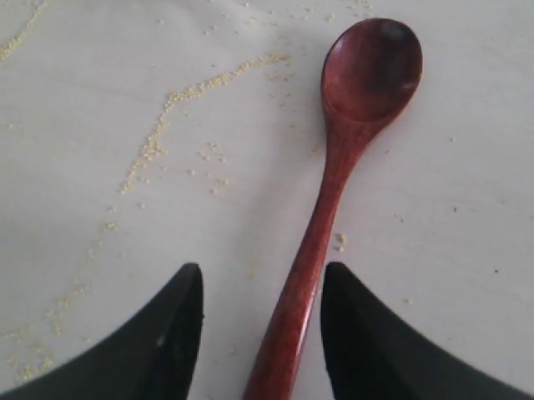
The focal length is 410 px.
The wooden spoon at [373, 64] closer than 20 centimeters to the fingertips? Answer yes or no.
=> yes
